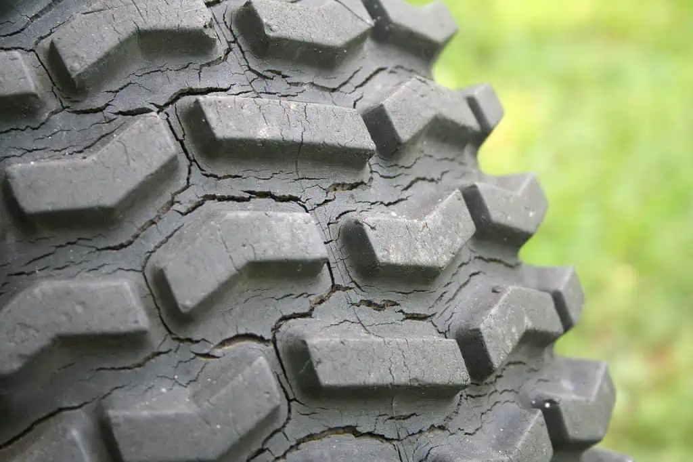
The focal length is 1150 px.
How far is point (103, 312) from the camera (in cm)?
27.1
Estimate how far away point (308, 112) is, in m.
0.31
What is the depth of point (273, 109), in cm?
30.3
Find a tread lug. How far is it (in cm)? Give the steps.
Pixel: (371, 363)
Opposite edges: (284, 351), (467, 374)
Size in the image = √((467 − 284)² + (374 − 351)²) = 184 px
Actual size ≈ 4.7 cm
Distance from the camera = focal length × actual size ÷ size in the image = 1150 × 4.7 ÷ 184 = 29.4 cm
